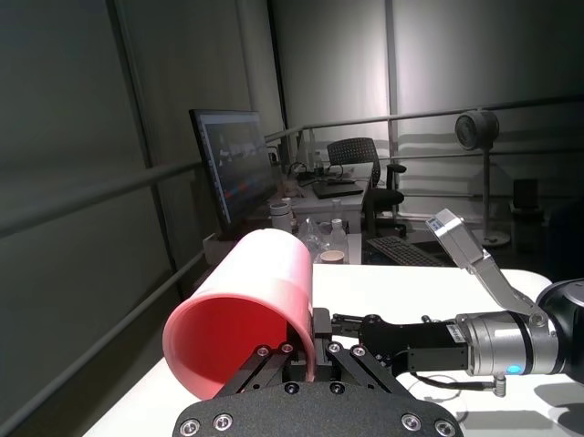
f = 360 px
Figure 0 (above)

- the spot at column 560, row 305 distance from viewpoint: 32 cm
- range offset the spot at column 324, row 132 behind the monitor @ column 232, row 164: 207 cm
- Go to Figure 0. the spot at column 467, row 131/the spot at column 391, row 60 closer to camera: The spot at column 467, row 131
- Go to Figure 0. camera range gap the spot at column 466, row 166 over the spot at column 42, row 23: 203 cm
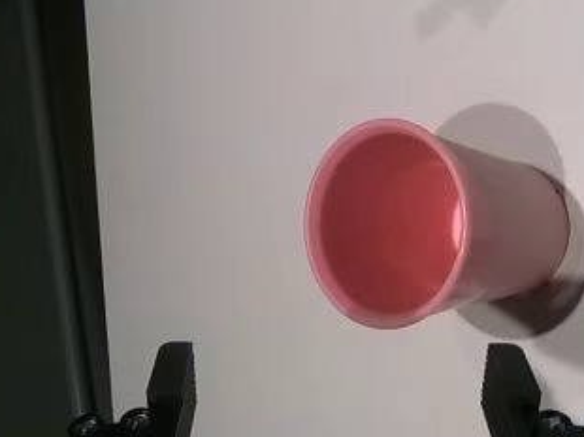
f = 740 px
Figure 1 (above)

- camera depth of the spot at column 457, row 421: 31 cm
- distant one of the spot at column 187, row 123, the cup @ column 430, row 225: The spot at column 187, row 123
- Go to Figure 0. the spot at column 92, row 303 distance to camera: 107 cm
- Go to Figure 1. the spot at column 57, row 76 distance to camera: 94 cm
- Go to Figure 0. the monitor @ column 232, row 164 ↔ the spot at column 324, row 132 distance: 221 cm
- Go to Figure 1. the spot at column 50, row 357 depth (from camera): 97 cm
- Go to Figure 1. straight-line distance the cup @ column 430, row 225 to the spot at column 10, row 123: 90 cm
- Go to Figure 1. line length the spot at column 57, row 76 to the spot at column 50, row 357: 36 cm
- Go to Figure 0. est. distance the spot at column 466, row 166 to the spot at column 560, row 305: 300 cm
